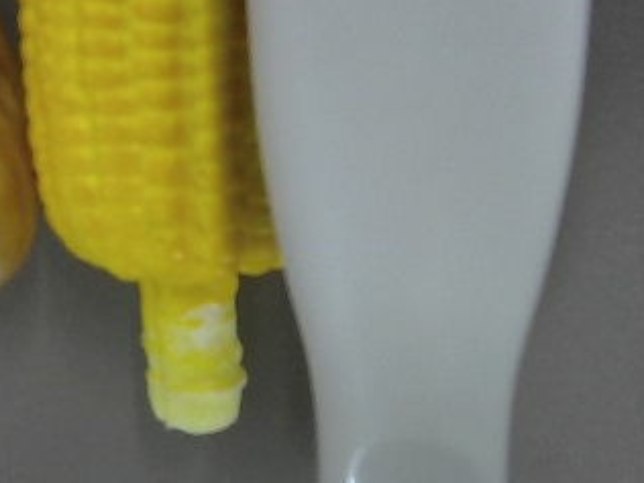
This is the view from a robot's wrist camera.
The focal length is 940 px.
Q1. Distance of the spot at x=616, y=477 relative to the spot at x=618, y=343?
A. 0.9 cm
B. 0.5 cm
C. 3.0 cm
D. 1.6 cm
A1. C

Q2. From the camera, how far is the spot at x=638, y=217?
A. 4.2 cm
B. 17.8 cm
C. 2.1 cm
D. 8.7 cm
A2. B

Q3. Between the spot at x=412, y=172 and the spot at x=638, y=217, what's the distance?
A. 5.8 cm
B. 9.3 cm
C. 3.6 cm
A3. B

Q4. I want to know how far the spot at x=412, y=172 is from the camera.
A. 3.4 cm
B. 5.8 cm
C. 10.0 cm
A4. C

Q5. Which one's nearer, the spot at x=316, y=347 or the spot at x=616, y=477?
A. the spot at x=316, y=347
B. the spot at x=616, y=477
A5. A

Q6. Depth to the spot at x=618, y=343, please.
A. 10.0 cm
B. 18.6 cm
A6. B

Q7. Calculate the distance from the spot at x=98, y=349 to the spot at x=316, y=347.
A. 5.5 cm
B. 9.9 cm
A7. B

